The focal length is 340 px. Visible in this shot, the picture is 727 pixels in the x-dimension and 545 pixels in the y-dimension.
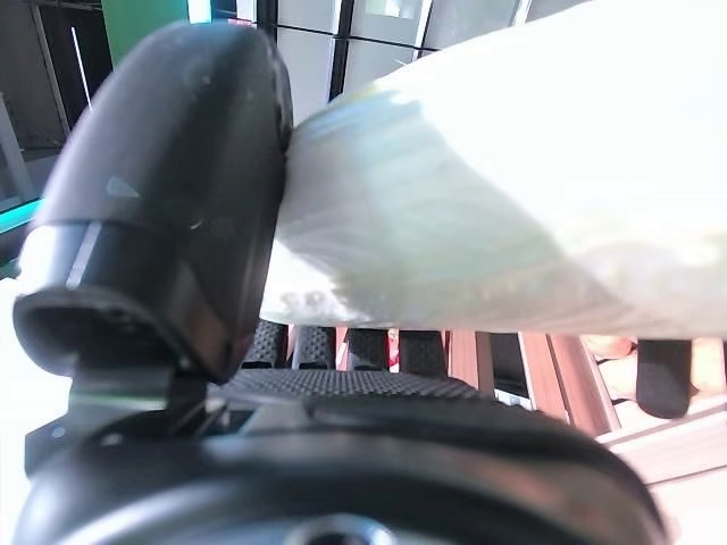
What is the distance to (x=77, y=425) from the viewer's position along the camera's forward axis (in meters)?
0.050

